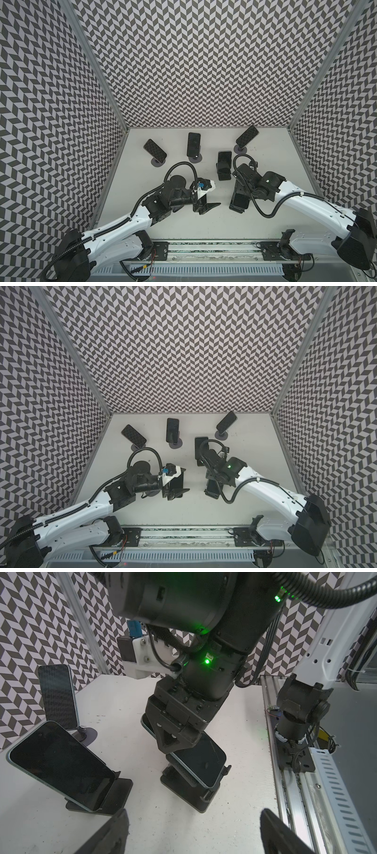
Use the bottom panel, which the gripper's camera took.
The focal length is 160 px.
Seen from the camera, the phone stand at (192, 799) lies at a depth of 29.4 cm.
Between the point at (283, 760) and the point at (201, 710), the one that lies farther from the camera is the point at (283, 760).
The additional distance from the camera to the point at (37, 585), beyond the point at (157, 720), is 35.6 cm.
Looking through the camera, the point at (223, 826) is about 26.3 cm away.
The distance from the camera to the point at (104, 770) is 29.5 cm.
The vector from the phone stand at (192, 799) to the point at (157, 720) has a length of 19.3 cm.
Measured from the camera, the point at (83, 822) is 28.3 cm away.
